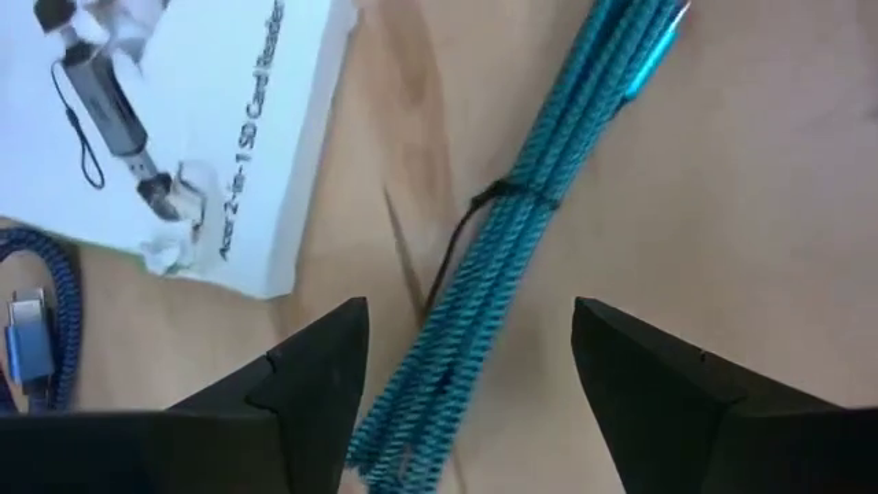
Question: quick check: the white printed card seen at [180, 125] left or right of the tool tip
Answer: left

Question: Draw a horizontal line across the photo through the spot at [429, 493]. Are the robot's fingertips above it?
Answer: yes

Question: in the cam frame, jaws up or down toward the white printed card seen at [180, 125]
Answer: up

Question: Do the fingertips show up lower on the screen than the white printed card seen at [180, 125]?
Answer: yes

